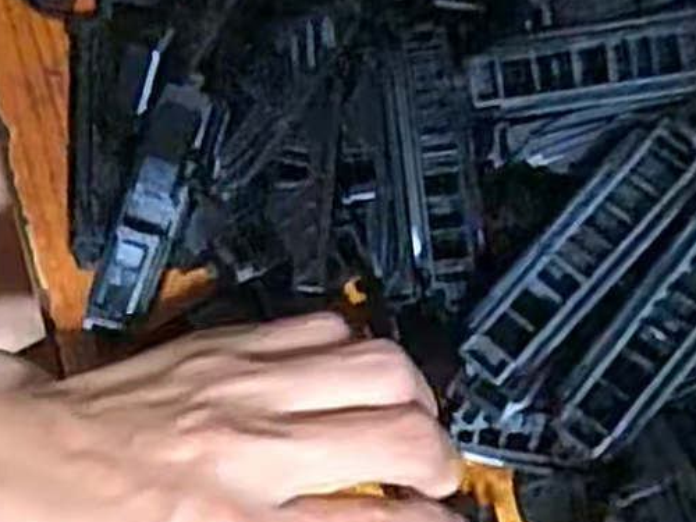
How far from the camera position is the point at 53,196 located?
1.064 ft

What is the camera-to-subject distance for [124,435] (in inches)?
10.08

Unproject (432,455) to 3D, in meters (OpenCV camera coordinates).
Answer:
(0.018, 0.045, 0.260)

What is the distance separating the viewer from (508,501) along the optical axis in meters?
0.33

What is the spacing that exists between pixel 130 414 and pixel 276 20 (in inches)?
4.91

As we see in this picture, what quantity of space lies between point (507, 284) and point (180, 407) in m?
0.09

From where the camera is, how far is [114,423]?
0.26 m

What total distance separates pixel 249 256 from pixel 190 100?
0.05m

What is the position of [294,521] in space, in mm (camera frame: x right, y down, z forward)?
(-13, 59, 251)

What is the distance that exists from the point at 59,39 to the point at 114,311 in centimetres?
9.7

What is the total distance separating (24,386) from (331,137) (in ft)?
0.36

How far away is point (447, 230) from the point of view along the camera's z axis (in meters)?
0.31

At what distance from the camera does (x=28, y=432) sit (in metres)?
0.26

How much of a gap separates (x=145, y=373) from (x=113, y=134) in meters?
0.09

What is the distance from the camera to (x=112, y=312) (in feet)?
1.01

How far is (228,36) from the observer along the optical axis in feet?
1.03

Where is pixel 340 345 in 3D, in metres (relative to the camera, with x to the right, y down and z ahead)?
(-0.003, 0.021, 0.268)

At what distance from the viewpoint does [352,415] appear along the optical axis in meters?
0.26
